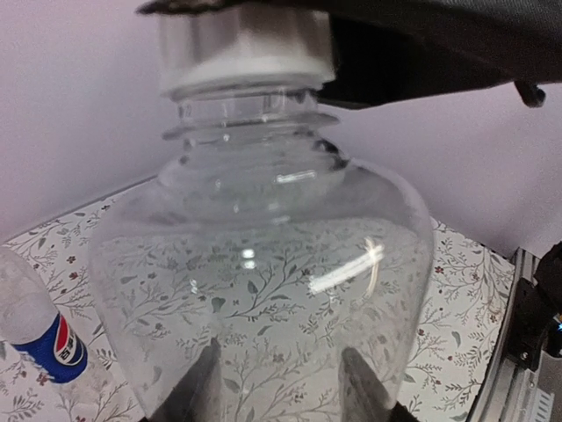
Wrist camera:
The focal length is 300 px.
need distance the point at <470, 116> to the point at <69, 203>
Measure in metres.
0.835 metres
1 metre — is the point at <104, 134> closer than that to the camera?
Yep
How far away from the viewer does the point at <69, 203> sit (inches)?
20.4 inches
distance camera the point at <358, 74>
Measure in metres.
0.094 metres
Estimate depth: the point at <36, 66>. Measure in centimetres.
35.9 centimetres
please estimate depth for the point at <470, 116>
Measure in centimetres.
49.7 centimetres
